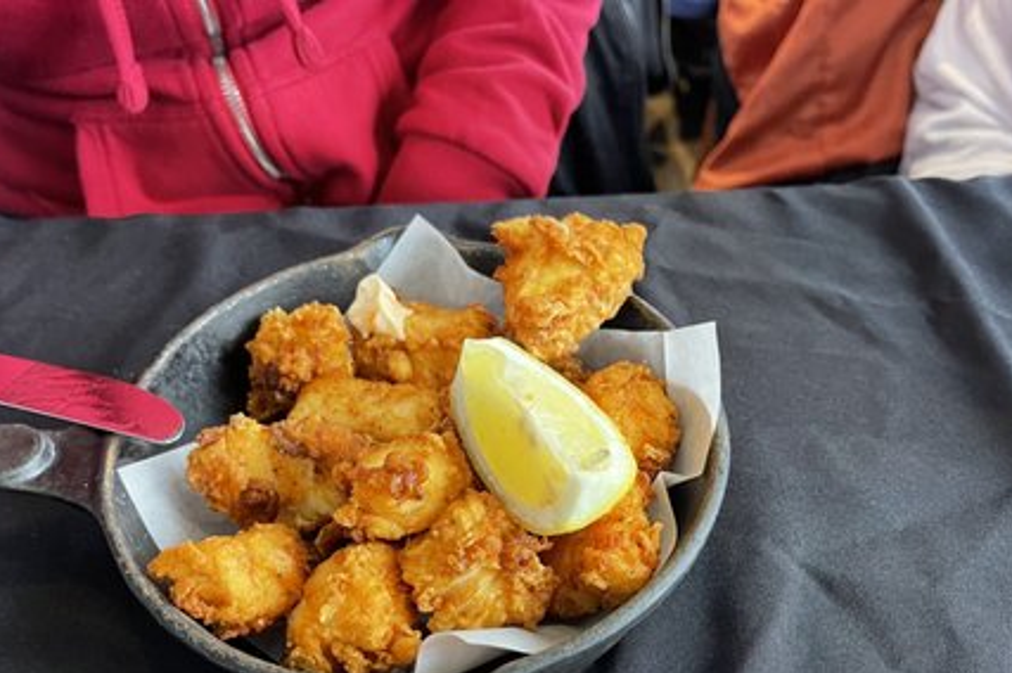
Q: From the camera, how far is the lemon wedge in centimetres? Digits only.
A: 50.5
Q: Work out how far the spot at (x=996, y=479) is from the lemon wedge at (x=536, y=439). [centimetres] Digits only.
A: 18.6
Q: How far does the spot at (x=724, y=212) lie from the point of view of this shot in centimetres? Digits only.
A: 71.0
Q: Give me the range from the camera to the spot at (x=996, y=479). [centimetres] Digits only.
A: 59.3
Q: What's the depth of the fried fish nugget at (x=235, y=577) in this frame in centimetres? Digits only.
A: 50.1
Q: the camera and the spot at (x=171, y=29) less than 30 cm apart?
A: no
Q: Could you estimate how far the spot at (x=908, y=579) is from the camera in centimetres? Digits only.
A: 56.1
